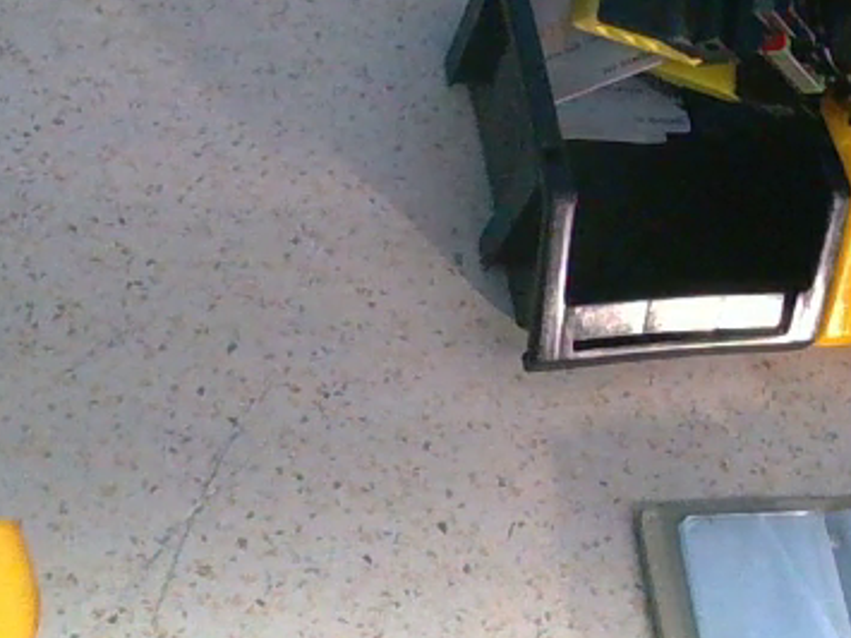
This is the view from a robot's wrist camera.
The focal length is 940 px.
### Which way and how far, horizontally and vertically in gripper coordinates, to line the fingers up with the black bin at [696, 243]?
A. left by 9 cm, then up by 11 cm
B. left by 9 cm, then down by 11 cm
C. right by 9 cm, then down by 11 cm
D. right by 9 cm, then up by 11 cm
C.

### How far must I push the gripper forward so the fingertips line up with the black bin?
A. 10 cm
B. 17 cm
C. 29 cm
C.

